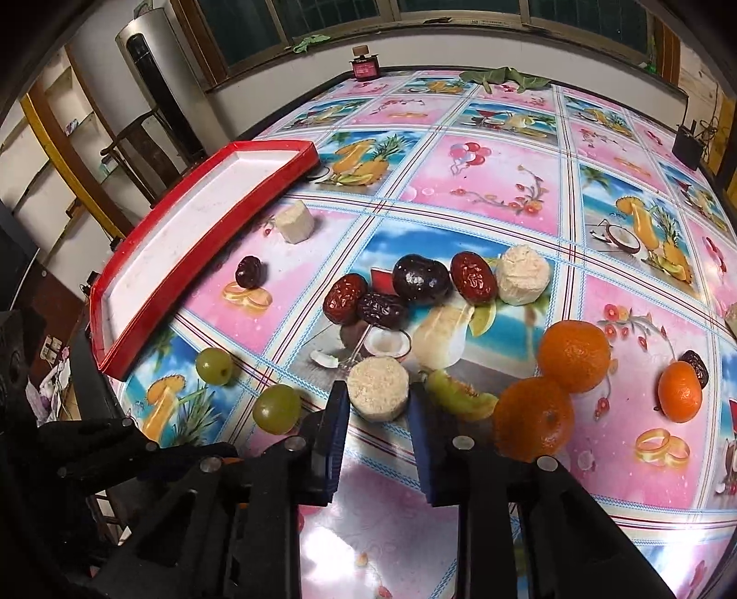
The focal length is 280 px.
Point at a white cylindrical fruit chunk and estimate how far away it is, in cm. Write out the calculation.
Location: (378, 390)
Opposite edges: (377, 357), (377, 421)
Size in the image = 421 - 357 = 64 px
Real size: about 2.7 cm
Depth = focal length * real size / size in the image = 280 * 2.7 / 64 = 11.8 cm
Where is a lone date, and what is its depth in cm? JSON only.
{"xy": [250, 272], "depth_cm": 18.4}
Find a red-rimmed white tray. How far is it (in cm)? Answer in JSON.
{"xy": [207, 263], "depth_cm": 22.4}
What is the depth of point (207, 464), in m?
0.062
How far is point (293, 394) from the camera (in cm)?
13.1
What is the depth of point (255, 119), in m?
1.453
